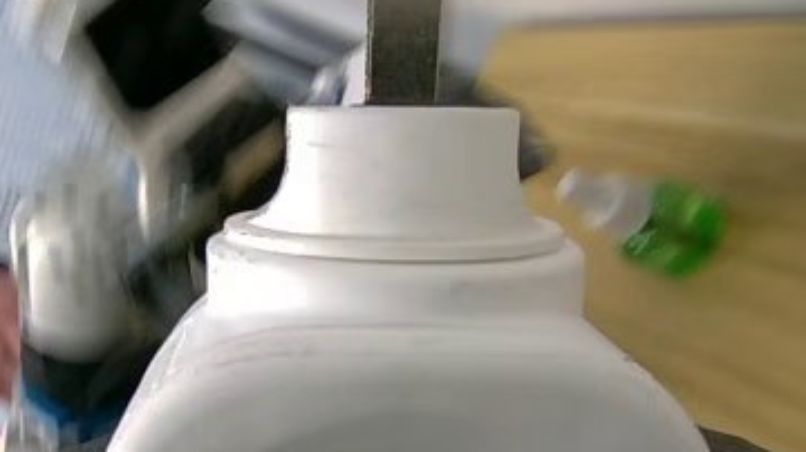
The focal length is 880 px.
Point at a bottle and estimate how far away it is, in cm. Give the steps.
Position in the image: (668, 227)
Opposite edges: (622, 249), (654, 180)
Size in pixels = sqrt((654 - 622)^2 + (249 - 180)^2) = 76 px
Physical size: about 3.3 cm
Depth = focal length * physical size / size in pixels = 880 * 3.3 / 76 = 38.2 cm
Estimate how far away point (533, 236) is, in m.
0.077
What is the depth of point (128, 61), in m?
0.250
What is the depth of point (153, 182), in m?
0.273
